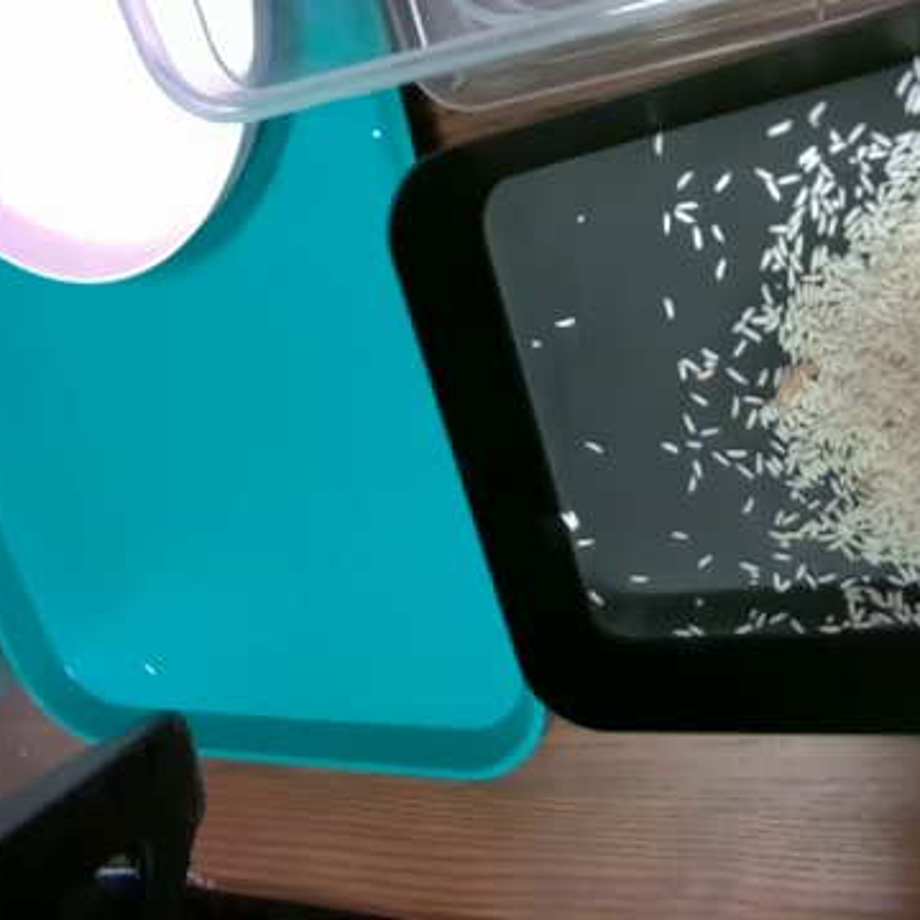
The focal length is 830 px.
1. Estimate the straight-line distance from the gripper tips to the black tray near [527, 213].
197 mm.
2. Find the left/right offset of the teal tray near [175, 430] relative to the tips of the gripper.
Left: 166 mm.
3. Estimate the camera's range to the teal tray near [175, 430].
346 mm.
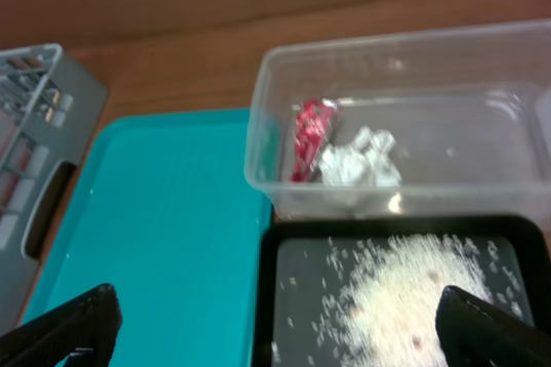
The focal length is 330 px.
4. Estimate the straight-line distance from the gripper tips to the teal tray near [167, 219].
384 mm.
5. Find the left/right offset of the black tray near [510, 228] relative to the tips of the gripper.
Right: 228 mm.
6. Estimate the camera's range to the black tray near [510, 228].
324 mm.
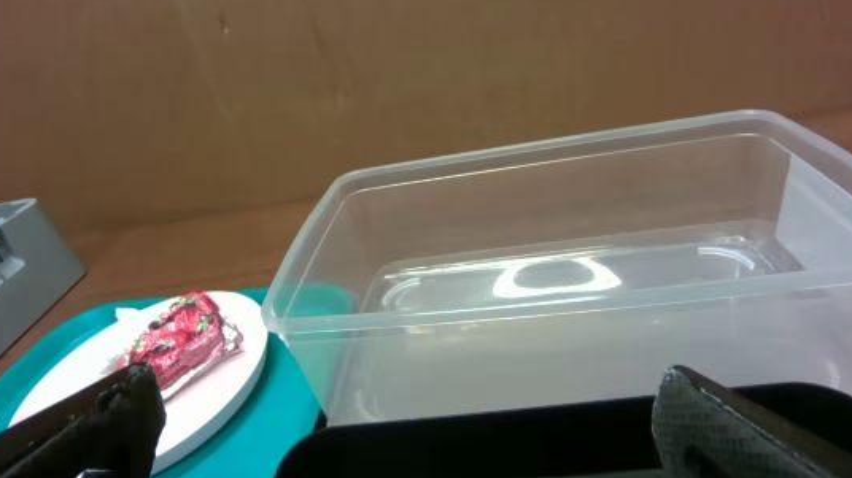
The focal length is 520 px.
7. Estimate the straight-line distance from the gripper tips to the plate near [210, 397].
312 mm.
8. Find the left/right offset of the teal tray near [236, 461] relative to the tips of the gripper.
Left: 105 mm.
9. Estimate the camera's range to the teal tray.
315 mm.
